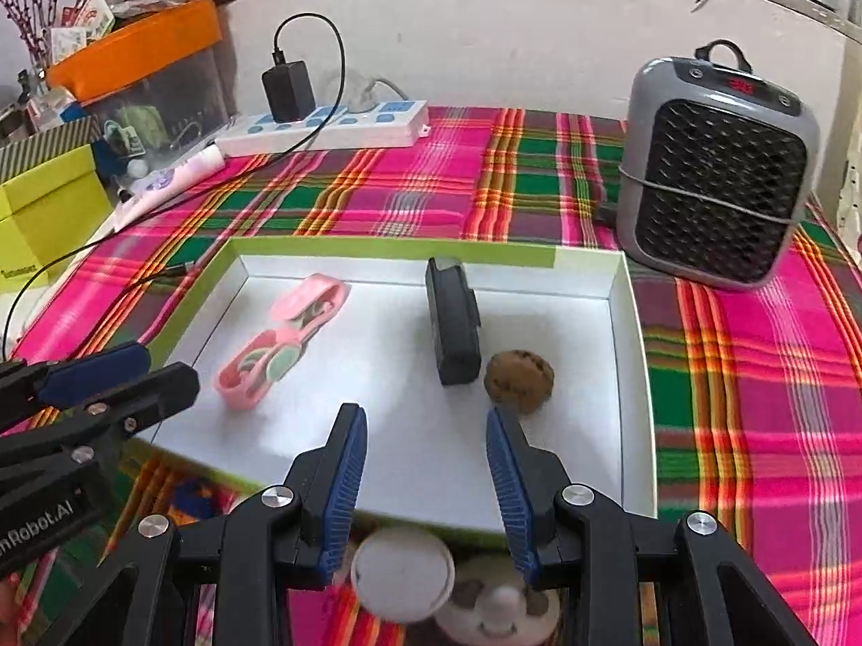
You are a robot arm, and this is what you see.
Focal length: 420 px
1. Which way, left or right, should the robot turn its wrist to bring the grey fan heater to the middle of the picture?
right
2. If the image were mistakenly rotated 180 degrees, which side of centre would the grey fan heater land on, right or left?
left
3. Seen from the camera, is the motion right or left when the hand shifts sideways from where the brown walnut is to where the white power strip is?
left
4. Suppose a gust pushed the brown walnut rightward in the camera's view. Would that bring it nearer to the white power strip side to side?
no
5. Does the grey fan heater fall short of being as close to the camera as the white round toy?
yes
